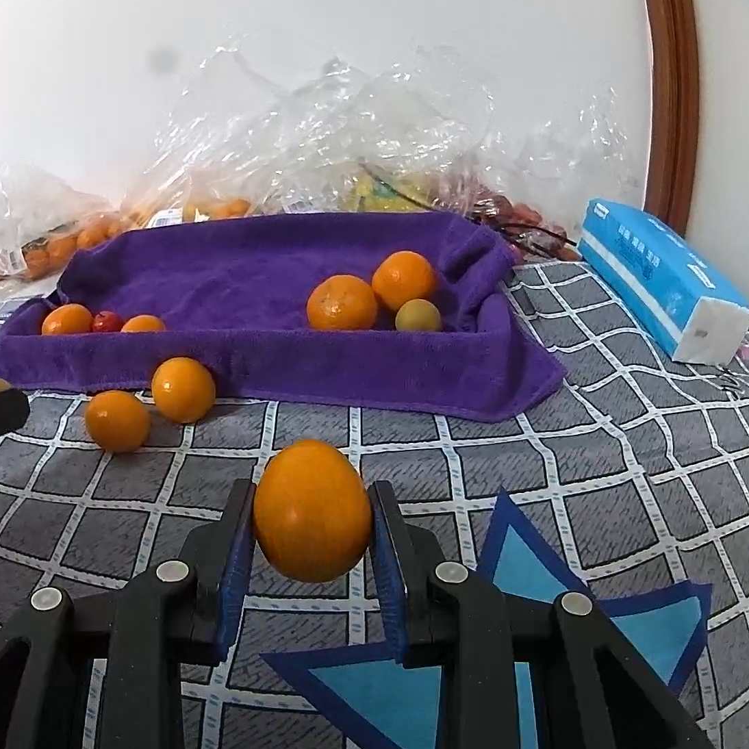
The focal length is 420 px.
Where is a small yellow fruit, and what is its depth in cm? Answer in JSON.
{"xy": [420, 313], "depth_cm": 23.7}
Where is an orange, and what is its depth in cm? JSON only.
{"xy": [313, 517], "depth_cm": 9.7}
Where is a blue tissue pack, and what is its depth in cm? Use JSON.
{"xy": [625, 235], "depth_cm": 24.5}
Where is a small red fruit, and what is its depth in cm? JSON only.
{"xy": [111, 319], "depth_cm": 27.7}
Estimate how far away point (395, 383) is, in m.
0.20
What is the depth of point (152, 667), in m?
0.05
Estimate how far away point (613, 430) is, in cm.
16.6
